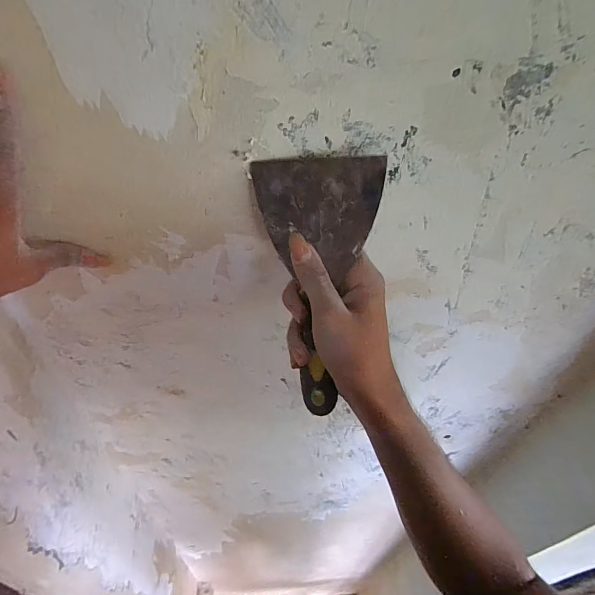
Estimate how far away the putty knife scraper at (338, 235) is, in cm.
28.3
